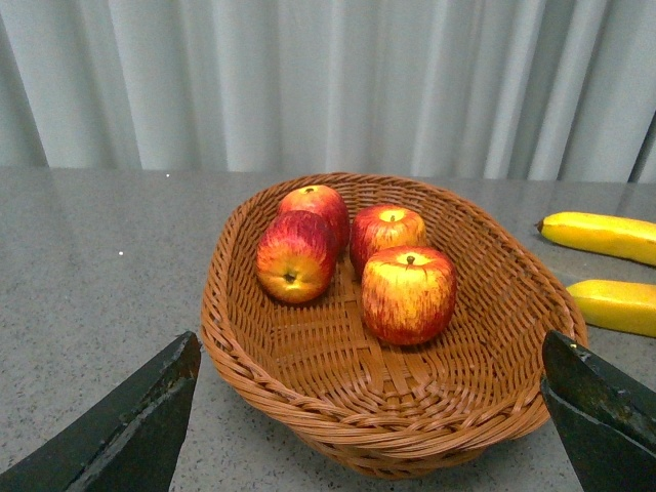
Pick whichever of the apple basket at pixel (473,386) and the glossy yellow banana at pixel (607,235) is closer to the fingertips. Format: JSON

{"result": "apple basket"}

